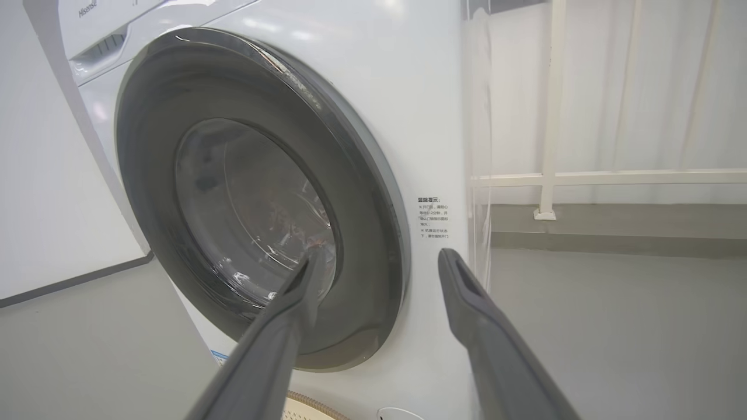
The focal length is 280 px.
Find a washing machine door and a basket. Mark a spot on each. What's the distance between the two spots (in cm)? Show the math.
Washing machine door: at (374, 245), depth ≈ 28.9 cm
Basket: at (309, 403), depth ≈ 46.6 cm
Gap across the image ≈ 30.7 cm
Depth gap = 46.6 - 28.9 = 17.7 cm
Distance = sqrt(gap across the image^2 + depth gap^2) = sqrt(30.7^2 + 17.7^2) = 35.4 cm
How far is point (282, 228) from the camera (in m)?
0.472
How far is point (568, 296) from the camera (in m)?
0.778
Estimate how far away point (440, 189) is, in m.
0.271
